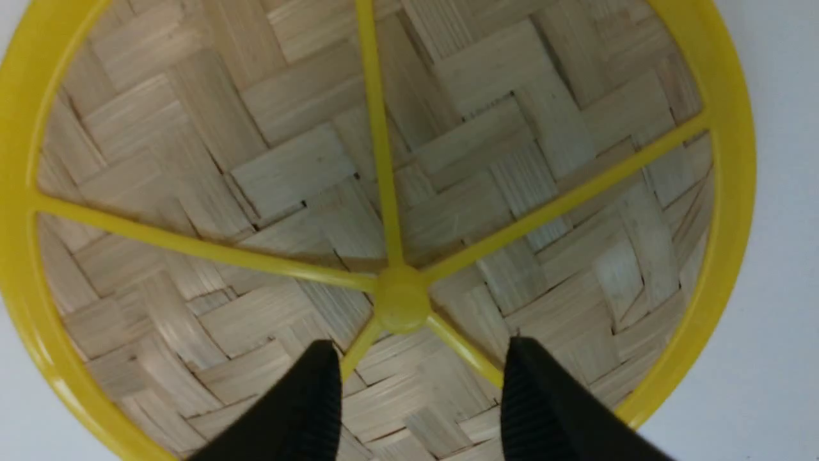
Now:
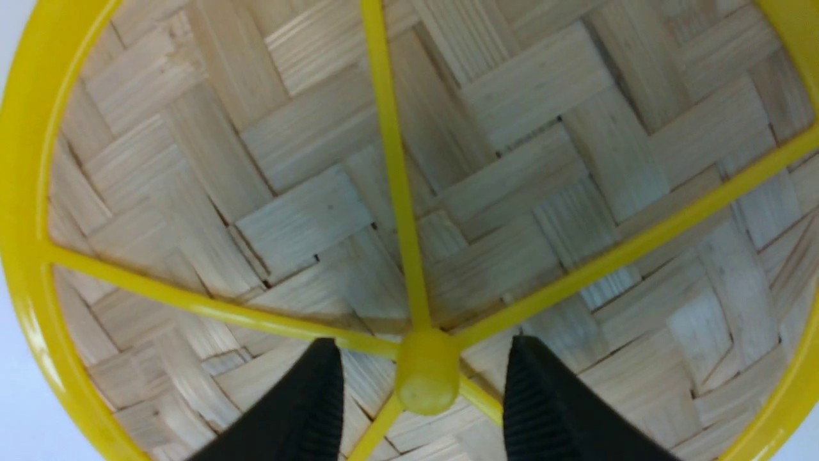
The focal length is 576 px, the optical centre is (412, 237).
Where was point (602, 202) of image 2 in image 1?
[543, 164]
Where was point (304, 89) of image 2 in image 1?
[300, 57]
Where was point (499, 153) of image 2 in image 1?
[464, 119]
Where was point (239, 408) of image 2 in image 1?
[221, 349]
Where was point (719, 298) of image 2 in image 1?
[632, 248]
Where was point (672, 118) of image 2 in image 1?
[597, 99]
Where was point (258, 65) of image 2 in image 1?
[262, 33]
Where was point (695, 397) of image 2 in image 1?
[614, 333]
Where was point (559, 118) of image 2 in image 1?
[512, 92]
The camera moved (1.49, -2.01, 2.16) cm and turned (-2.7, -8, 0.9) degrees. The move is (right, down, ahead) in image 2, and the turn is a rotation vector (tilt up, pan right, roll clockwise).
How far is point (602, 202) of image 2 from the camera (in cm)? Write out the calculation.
In image 1: (543, 164)
Lens distortion: small
Without the rotation = (543, 164) rotated by (2.7, 8, -0.9) degrees = (631, 130)
Parallax in y = 130 - 202 = -72 px
Pixels from centre = 130 - 237 = -107 px
Depth = (focal length * move down - pixels from centre * move ahead) / parallax = (576 * (-2.01) - (-107) * 2.16) / (-72) = (-1157.76 - (-231.12)) / (-72) = -926.64 / (-72) = 12.9 cm
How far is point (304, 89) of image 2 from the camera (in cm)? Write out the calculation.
In image 1: (300, 57)
Lens distortion: small
Without the rotation = (300, 57) rotated by (2.7, 8, -0.9) degrees = (378, 31)
Parallax in x = 378 - 304 = 74 px
Pixels from centre = 378 - 412 = -34 px
Depth = (focal length * move right - pixels from centre * move ahead) / parallax = (576 * 1.49 - (-34) * 2.16) / 74 = (858.24 - (-73.44)) / 74 = 931.68 / 74 = 12.6 cm
